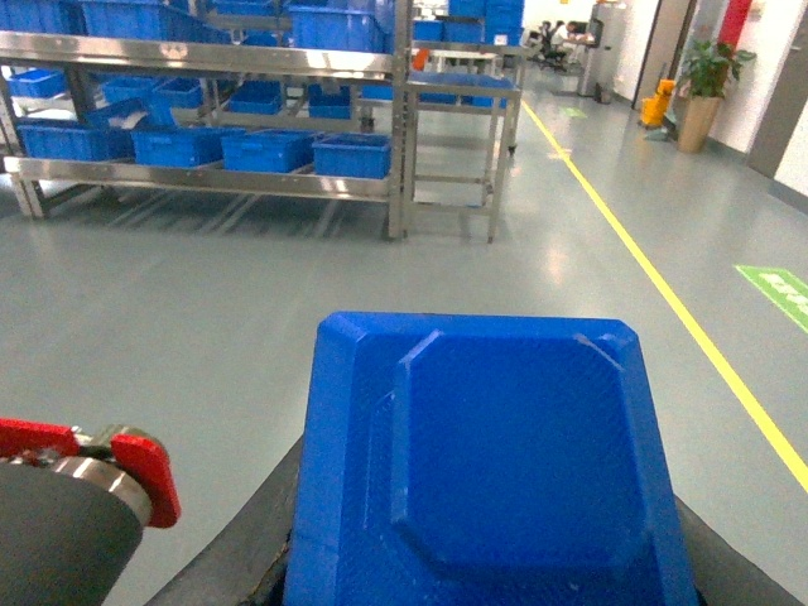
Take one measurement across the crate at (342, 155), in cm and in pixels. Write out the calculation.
True size: about 35.8 cm
Edges: (314, 155), (389, 155)
Size in pixels = 389 - 314 = 75 px
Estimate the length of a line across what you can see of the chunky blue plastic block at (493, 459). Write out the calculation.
True size: about 4.6 cm
Edges: (302, 459), (664, 459)
Size in pixels = 664 - 302 = 362 px
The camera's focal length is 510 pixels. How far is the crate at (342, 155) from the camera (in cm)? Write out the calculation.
Depth = focal length * true size / size in pixels = 510 * 35.8 / 75 = 243.4 cm
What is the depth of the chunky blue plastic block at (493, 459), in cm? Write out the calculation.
Depth = focal length * true size / size in pixels = 510 * 4.6 / 362 = 6.5 cm
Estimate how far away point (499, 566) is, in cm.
6.2
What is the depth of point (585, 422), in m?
0.067
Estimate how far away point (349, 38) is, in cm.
215.9
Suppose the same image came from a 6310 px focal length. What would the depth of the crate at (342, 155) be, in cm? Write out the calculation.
Depth = focal length * true size / size in pixels = 6310 * 35.8 / 75 = 3012.0 cm
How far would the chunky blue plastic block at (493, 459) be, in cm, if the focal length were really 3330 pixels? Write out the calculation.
Depth = focal length * true size / size in pixels = 3330 * 4.6 / 362 = 42.3 cm
